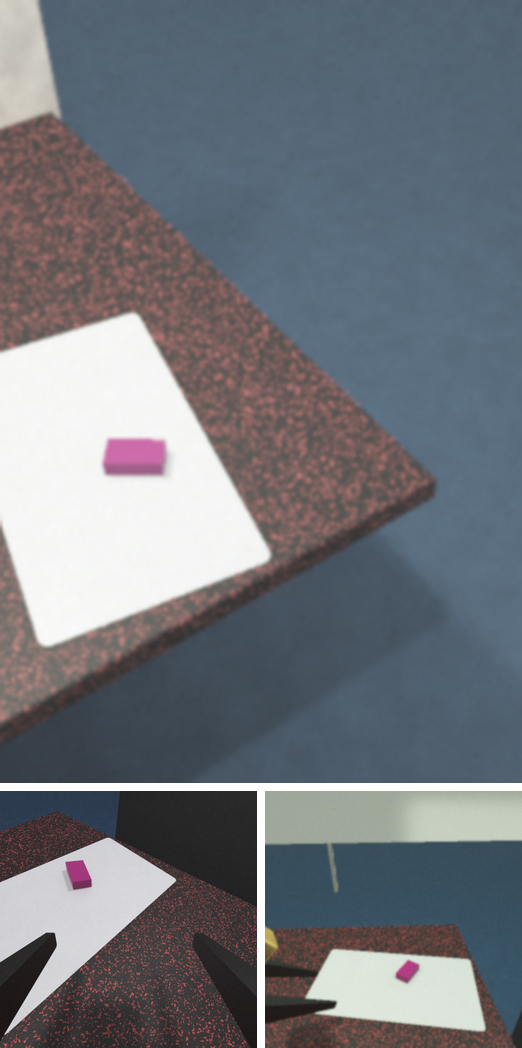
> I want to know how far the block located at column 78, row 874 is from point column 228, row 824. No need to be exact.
55 cm
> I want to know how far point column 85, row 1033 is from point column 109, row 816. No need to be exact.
243 cm
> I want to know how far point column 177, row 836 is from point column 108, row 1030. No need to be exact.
70 cm
